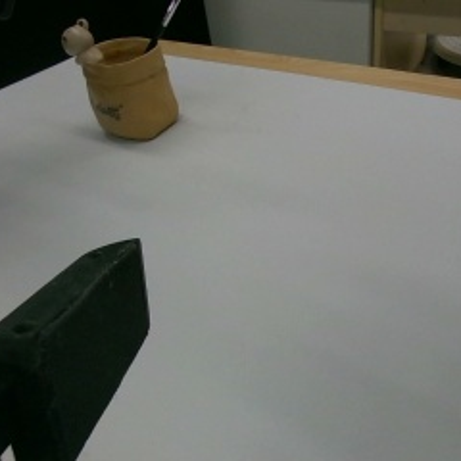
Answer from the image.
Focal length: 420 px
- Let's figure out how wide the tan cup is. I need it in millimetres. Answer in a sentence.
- To grasp the tan cup, the gripper must open about 76 millimeters.
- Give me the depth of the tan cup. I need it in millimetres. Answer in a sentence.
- The distance between the camera and the tan cup comes out to 383 millimeters.
